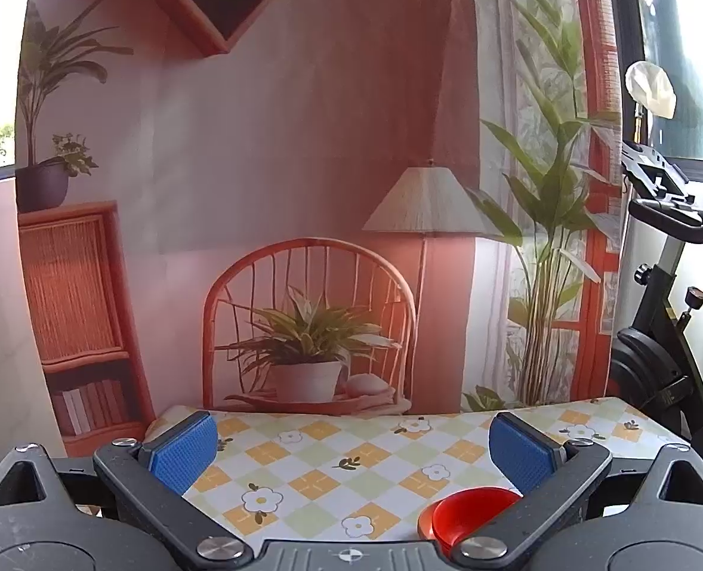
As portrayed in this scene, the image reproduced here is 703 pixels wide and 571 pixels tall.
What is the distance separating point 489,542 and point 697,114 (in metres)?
1.724

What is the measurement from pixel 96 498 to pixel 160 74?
748 mm

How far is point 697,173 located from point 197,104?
141.5 cm

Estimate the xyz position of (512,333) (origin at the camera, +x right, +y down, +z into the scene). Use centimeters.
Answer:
(35.0, 10.2, 92.0)

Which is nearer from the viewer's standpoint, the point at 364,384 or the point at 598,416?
the point at 598,416

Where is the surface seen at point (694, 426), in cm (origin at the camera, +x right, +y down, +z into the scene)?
(80.1, 31.4, 76.9)

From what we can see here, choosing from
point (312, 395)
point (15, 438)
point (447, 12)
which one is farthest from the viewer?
point (15, 438)

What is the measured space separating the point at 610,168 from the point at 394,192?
0.524 metres

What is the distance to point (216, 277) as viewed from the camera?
76.8cm

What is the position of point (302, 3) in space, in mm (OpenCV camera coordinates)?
(-84, -497, 668)

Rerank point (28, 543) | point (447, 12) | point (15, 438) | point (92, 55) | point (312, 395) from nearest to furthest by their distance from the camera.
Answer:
point (28, 543), point (92, 55), point (447, 12), point (312, 395), point (15, 438)

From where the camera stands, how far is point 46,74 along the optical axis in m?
0.591

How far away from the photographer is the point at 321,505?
55.8 cm

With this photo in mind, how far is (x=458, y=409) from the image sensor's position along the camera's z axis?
94.1 centimetres

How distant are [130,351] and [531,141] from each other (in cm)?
89.4

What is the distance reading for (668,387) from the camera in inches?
32.91

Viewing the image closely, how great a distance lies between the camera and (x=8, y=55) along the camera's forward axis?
90.6cm

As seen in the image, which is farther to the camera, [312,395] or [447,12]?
[312,395]

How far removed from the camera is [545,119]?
2.676ft

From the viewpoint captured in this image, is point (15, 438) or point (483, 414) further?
point (15, 438)

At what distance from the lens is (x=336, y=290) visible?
826 millimetres

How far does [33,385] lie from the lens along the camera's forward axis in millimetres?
1001

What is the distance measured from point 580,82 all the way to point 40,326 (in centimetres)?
121.3
